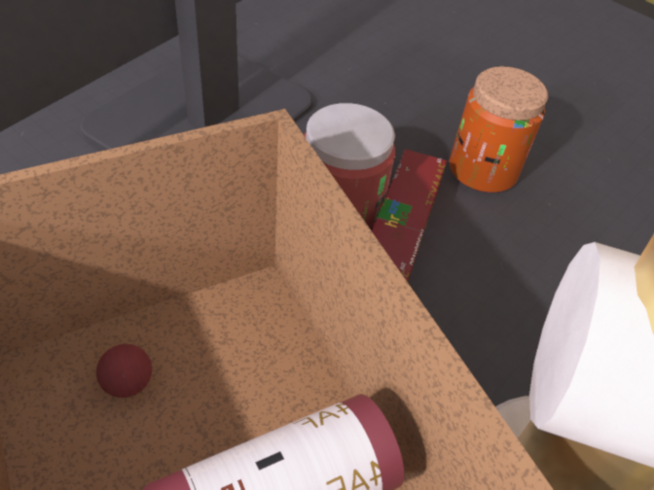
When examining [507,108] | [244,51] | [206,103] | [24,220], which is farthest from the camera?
[244,51]

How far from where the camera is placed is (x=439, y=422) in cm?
36.3

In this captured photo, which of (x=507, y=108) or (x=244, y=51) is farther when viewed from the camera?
(x=244, y=51)

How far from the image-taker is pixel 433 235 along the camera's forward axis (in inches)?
24.66

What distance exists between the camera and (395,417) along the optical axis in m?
0.422

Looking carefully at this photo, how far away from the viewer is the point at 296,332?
1.761ft

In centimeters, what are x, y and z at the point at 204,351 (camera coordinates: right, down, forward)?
(-9.9, 8.6, 51.8)

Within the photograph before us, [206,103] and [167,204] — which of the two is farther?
[206,103]

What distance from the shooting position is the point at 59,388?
488 mm

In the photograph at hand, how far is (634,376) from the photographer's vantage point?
278 millimetres

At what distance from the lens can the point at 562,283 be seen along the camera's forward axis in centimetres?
36.6

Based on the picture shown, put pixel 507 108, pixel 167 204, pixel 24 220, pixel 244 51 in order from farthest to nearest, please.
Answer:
pixel 244 51 > pixel 507 108 > pixel 167 204 > pixel 24 220

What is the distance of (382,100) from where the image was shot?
2.515 feet

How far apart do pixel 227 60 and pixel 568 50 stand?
1.642 ft

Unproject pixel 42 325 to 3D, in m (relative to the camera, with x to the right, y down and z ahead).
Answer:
(-0.221, 0.062, 0.499)

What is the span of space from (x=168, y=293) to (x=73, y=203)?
13.7cm

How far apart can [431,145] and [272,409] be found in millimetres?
368

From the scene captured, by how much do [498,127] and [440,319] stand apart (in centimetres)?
19.4

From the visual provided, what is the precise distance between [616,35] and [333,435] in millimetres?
811

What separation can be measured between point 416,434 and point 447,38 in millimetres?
633

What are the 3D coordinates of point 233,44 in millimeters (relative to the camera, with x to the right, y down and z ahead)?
(-96, -205, 650)

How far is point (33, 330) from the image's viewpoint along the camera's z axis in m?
0.499
